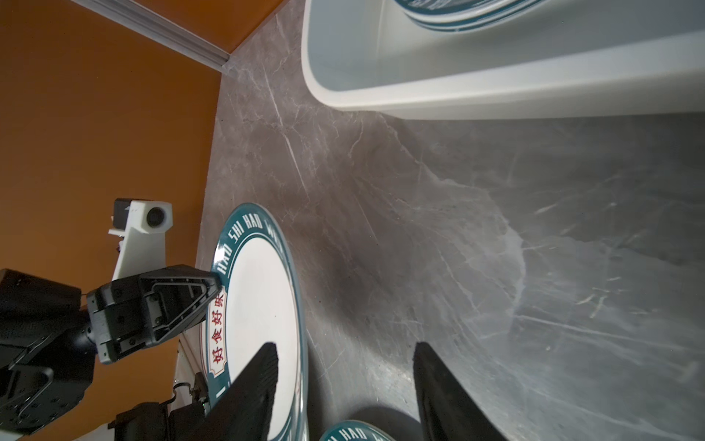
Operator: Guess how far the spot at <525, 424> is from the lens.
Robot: Estimated at 6 inches.
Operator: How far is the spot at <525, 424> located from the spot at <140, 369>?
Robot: About 35 inches, straight-line.
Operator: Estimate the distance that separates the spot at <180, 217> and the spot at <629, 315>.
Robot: About 32 inches apart.
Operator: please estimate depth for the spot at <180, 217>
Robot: The spot at <180, 217> sits about 27 inches away.
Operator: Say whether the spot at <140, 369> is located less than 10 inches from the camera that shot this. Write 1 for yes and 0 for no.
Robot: 0
